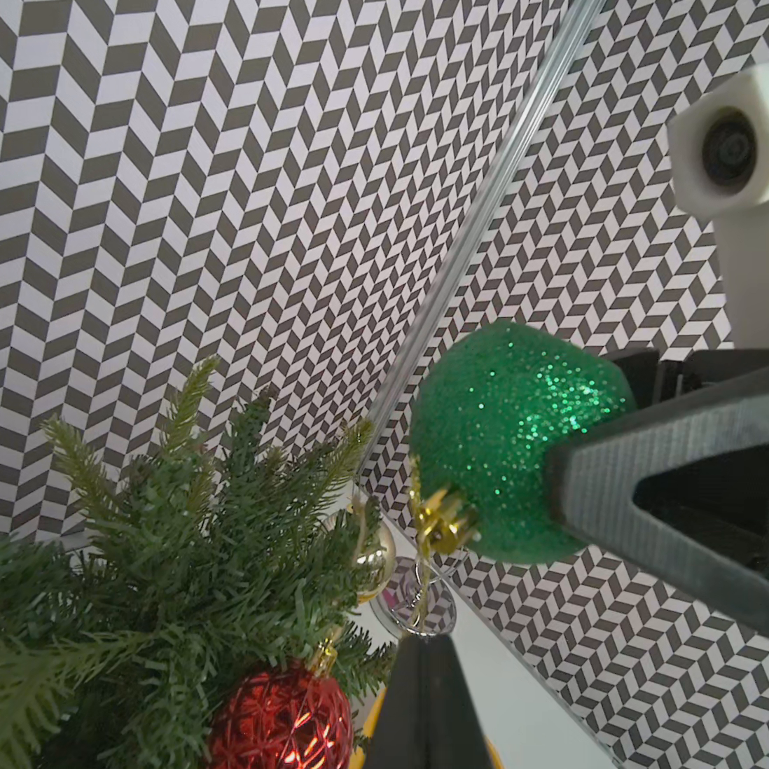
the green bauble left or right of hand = right
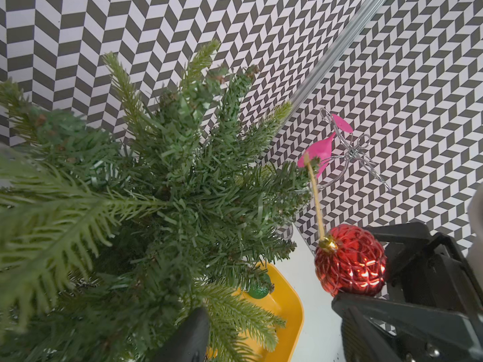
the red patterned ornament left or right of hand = right
